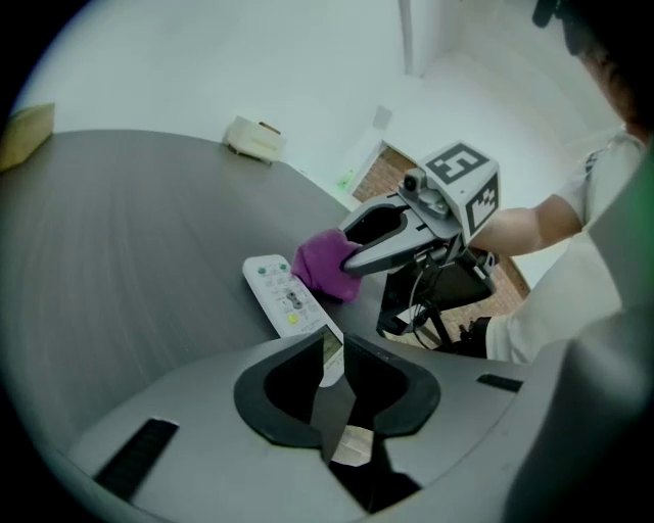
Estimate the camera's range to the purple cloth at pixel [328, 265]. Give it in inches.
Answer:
6.3
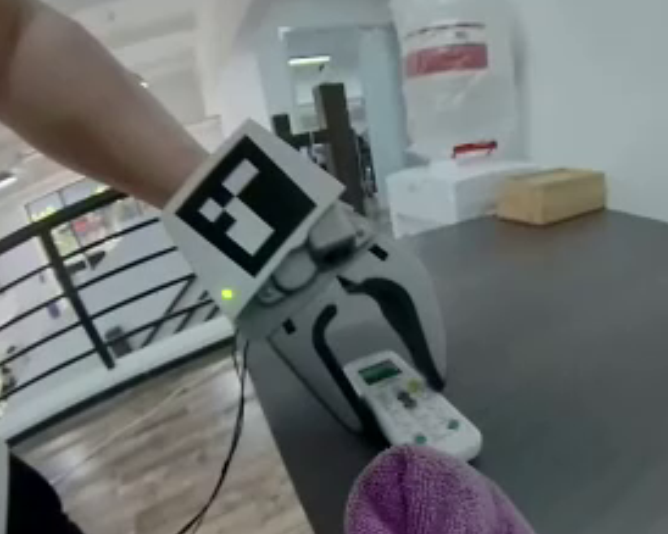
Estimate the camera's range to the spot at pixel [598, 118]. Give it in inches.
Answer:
26.4
